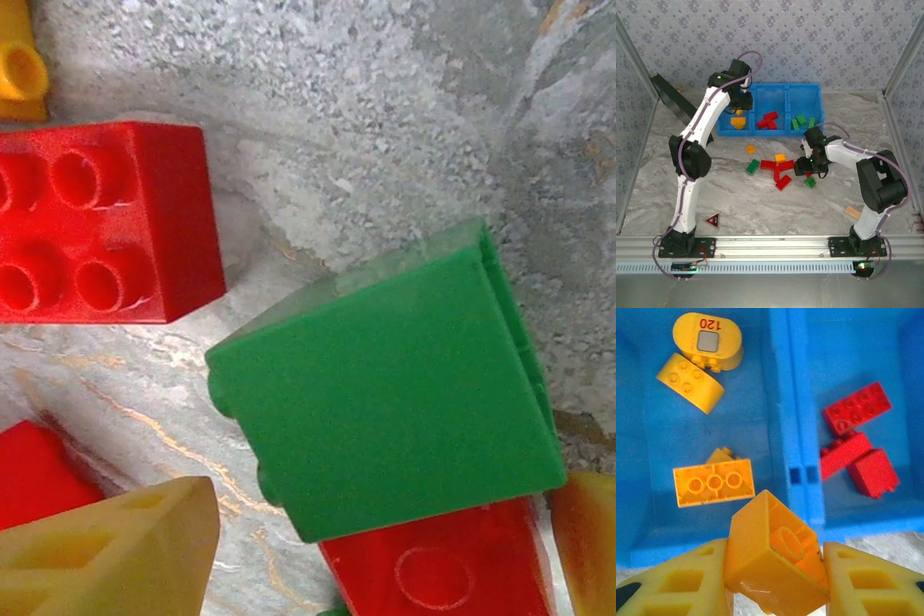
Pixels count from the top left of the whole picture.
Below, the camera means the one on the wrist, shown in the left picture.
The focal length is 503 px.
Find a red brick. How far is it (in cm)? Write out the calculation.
Pixel: (436, 571)
Opposite edges: (344, 597), (537, 556)
Apparent size = sqrt((537 - 344)**2 + (597 - 556)**2) = 197 px
Real size ~ 3.3 cm
Depth = focal length * real size / apparent size = 503 * 3.3 / 197 = 8.4 cm
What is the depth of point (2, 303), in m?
0.08
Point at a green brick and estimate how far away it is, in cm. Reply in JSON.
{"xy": [385, 396], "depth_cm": 6.2}
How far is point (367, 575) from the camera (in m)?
0.08
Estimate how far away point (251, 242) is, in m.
0.09
